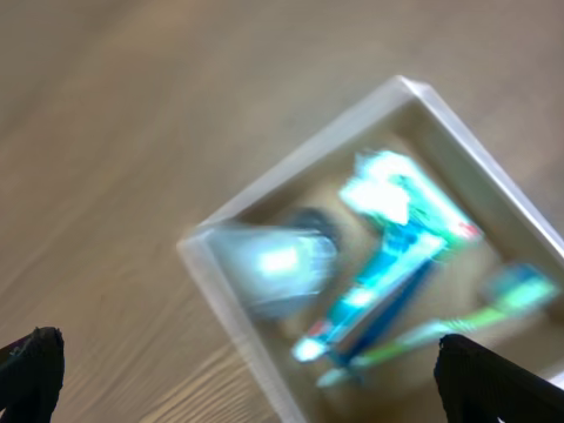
L/R of the green toothbrush w.r.t. gripper - right
gripper approach distance the green toothbrush - 13.4 cm
